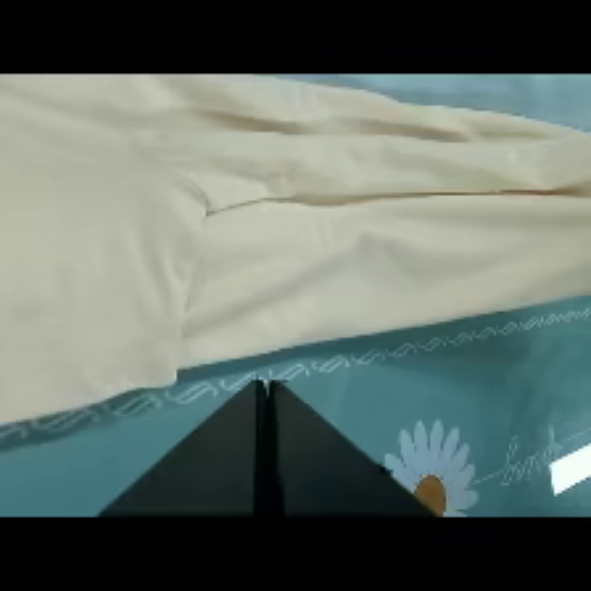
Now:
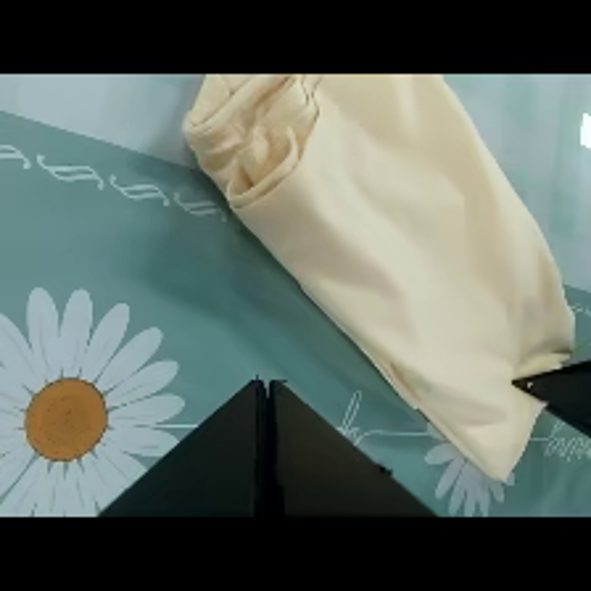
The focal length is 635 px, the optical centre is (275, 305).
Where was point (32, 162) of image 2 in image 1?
out of view
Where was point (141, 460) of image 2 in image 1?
out of view
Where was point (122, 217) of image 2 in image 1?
out of view
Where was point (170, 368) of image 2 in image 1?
out of view
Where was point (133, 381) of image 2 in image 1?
out of view
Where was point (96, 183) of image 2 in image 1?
out of view
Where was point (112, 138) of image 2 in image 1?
out of view
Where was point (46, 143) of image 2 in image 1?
out of view
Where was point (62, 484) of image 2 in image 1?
out of view
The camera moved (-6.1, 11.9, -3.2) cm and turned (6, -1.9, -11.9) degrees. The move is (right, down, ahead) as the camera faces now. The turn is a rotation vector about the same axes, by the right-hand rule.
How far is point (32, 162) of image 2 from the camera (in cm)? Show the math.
Match in image 1: out of view, so can't triangulate
Estimated depth ≈ 28.1 cm
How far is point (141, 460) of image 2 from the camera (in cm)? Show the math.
Match in image 1: out of view, so can't triangulate
Estimated depth ≈ 31.0 cm
